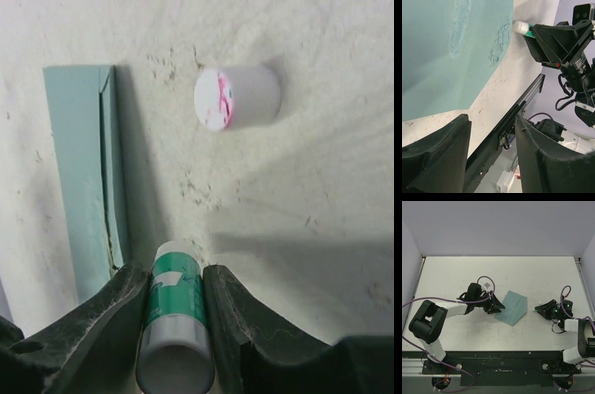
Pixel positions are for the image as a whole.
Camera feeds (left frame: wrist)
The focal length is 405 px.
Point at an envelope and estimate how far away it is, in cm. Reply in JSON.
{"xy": [85, 176], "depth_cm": 28.7}
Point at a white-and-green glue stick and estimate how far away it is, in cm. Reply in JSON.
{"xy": [175, 321], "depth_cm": 10.6}
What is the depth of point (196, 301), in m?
0.12
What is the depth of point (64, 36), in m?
0.26
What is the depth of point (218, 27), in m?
0.15
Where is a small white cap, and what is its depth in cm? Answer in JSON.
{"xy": [236, 97], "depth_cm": 12.2}
